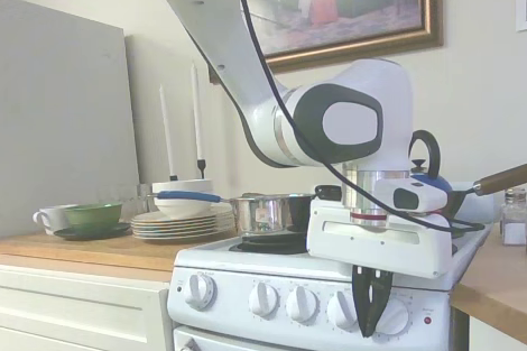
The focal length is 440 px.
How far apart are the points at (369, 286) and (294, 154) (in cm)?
20.3
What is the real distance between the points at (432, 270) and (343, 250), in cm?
12.5
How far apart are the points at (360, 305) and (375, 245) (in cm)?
8.9
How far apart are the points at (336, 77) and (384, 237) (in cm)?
19.8
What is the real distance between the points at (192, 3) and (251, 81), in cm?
12.2
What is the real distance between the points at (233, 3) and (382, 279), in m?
0.37
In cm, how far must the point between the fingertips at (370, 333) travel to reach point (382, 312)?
3.5
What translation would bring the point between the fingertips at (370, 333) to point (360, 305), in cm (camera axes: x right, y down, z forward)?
-1.4, -3.9, -0.8
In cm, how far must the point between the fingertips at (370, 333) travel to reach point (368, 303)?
4.7
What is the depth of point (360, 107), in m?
0.48
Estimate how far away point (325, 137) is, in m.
0.46
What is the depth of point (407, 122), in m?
0.53
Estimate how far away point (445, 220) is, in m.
0.53
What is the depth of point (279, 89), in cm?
56.5
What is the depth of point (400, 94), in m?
0.52
